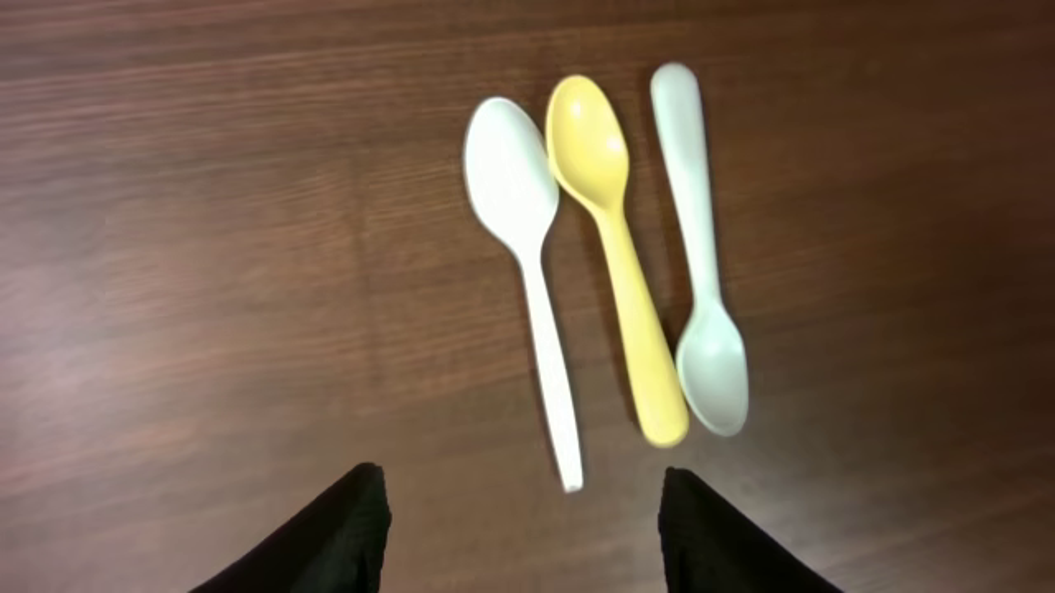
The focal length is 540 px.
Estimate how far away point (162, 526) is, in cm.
20.5
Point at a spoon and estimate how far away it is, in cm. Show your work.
Location: (584, 134)
Endpoints: (568, 77), (660, 445)
Apparent span = √((660 − 568)² + (445 − 77)²) = 379 px
Real span ≈ 15.8 cm
Distance = focal length × real span / apparent span = 540 × 15.8 / 379 = 22.5 cm
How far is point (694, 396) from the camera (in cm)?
22.9
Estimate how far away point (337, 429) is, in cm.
21.5
